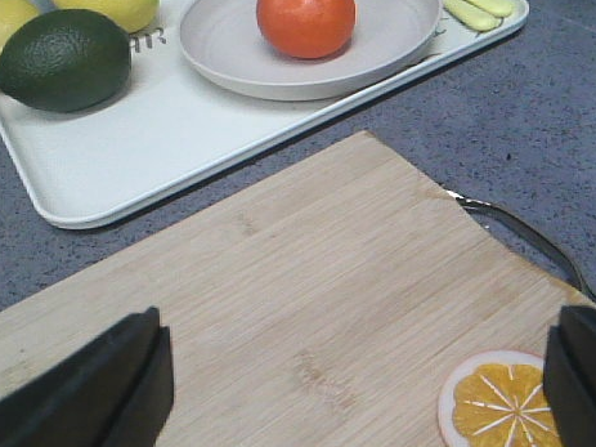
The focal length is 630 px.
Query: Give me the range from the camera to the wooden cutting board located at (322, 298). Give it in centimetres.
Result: 29.4 centimeters
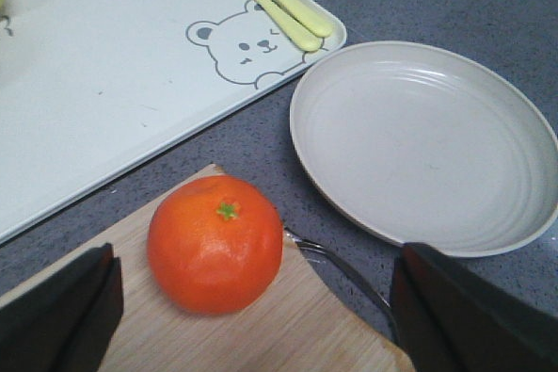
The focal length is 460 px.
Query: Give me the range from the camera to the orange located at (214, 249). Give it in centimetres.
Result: 22.0 centimeters
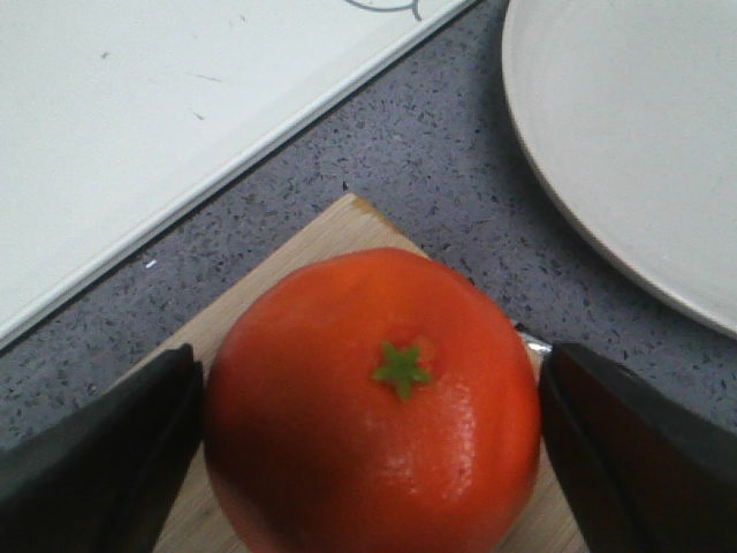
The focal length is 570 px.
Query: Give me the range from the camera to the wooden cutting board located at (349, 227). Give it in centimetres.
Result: 16.9 centimeters
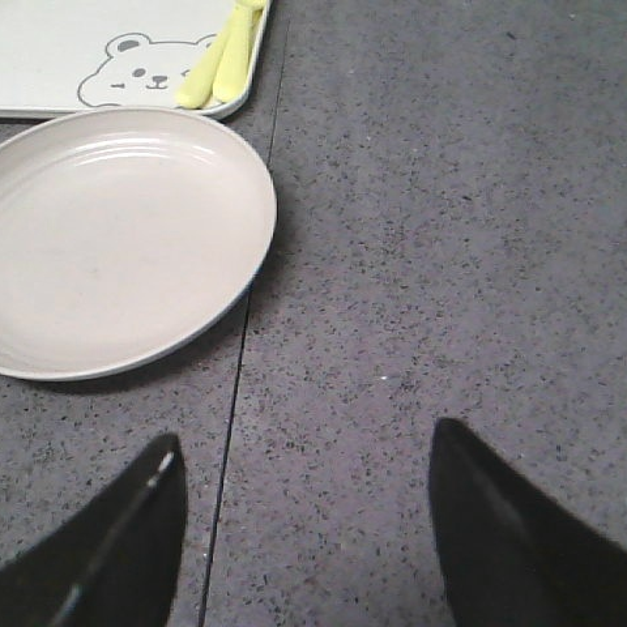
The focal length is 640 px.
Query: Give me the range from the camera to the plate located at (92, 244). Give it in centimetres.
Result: 37.6 centimeters
